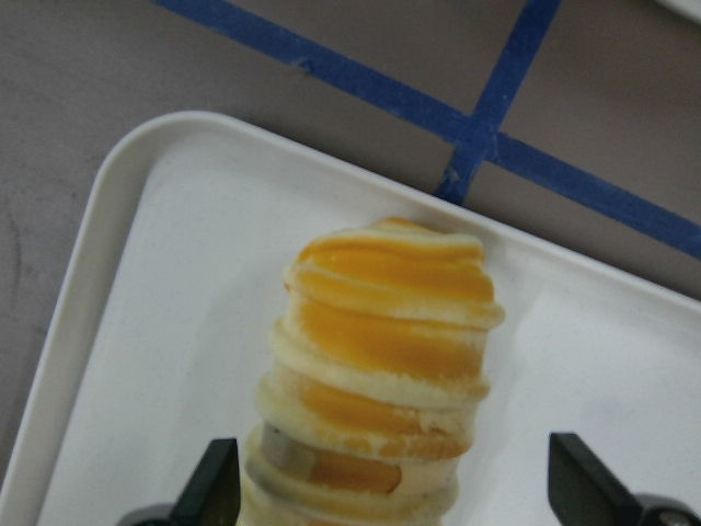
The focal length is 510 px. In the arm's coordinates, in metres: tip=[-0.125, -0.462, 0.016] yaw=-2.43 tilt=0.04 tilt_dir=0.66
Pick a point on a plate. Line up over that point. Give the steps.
Plate: pixel (205, 202)
Going straight down, the gripper lands at: (391, 450)
Error right in the picture ≈ -0.060 m
Error up in the picture ≈ 0.079 m
Picture right, in the arm's axes = (cos(yaw), sin(yaw)) = (cos(-2.43), sin(-2.43)) = (-0.757, -0.653)
Picture up, in the arm's axes = (-sin(yaw), cos(yaw)) = (0.653, -0.757)
Move = error right * picture right + error up * picture up = -0.060 * (-0.757, -0.653) + 0.079 * (0.653, -0.757) = (0.097, -0.021) m
Target = tip + move = (-0.125, -0.462) + (0.097, -0.021) = (-0.028, -0.483) m
Distance to move = sqrt(0.097^2 + (-0.021)^2) = 0.099 m
Lined up before moving (within 0.02 m)? 0.099 >= 0.02, so no
